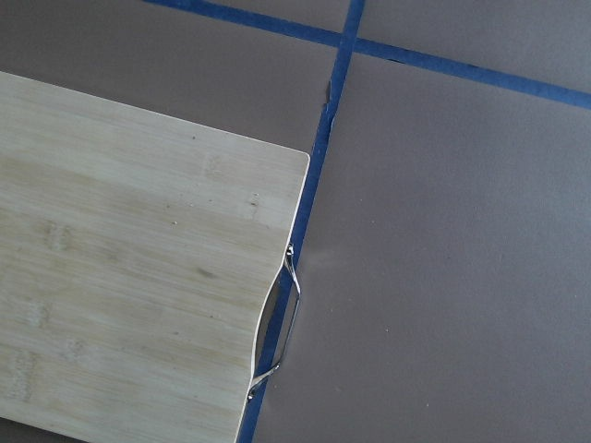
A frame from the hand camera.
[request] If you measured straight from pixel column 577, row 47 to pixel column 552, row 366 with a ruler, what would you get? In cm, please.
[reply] 23.1 centimeters
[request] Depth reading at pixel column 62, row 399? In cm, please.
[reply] 30.9 centimeters
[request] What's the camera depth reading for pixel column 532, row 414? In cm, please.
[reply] 31.3 centimeters
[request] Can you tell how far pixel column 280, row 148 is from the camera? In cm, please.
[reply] 30.1 centimeters
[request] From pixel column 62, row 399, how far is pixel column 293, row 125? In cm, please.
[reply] 25.9 centimeters
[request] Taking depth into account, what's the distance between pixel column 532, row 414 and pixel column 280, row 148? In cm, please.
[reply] 26.9 centimeters
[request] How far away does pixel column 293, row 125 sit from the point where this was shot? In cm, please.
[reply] 30.8 centimeters
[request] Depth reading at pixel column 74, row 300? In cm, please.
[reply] 30.6 centimeters
